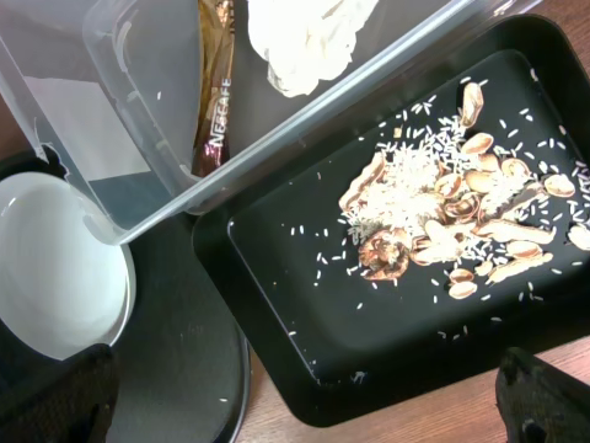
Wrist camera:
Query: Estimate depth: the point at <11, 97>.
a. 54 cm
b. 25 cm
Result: b
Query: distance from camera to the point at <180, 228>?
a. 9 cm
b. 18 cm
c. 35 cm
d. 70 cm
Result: c
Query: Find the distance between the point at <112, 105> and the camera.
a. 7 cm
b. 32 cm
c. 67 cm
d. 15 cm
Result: b
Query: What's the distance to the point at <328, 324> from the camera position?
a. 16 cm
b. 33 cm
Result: b
